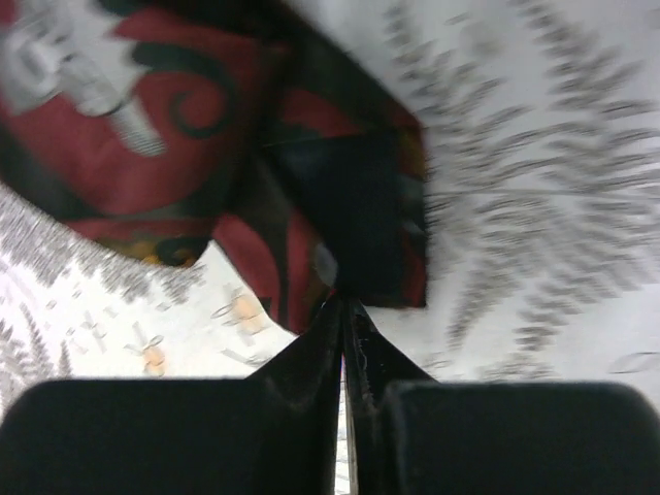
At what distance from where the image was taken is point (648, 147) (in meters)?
0.10

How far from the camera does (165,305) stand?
0.614 feet

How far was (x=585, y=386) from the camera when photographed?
33mm

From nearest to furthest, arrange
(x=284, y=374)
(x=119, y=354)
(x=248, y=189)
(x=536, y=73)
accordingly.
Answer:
1. (x=284, y=374)
2. (x=536, y=73)
3. (x=248, y=189)
4. (x=119, y=354)

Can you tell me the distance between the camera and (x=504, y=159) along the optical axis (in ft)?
0.39

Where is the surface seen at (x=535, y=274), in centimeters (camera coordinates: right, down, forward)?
(5.9, 0.8, 12.5)

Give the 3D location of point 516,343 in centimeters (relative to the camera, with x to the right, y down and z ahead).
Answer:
(5.7, 3.0, 13.4)

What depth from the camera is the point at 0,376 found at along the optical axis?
0.26 m

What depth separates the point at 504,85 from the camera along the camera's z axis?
11.3 centimetres

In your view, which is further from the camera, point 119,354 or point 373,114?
point 119,354

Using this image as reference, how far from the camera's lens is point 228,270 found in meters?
0.17

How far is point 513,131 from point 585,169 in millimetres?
21

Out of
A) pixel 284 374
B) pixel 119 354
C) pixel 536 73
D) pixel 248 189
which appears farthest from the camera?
pixel 119 354

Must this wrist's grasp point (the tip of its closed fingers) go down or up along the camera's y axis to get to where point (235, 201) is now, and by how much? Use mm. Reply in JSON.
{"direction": "up", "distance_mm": 33}

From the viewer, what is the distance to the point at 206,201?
119 millimetres

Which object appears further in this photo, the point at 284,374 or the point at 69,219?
the point at 69,219

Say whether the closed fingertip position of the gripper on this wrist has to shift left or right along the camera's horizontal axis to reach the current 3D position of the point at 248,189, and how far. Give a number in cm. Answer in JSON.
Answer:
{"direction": "left", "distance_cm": 2.9}

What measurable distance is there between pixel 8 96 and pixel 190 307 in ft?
0.32

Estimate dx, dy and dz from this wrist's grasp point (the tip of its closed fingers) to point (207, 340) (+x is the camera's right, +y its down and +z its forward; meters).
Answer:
(-0.055, 0.018, 0.036)

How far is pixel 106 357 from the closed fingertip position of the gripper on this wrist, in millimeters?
133

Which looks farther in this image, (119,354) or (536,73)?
(119,354)

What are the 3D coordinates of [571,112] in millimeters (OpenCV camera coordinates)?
(60, -34, 109)

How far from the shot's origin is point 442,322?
0.14 m

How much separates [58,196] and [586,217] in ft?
0.45

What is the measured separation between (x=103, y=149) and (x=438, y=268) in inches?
3.81

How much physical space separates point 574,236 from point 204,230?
10.1 cm
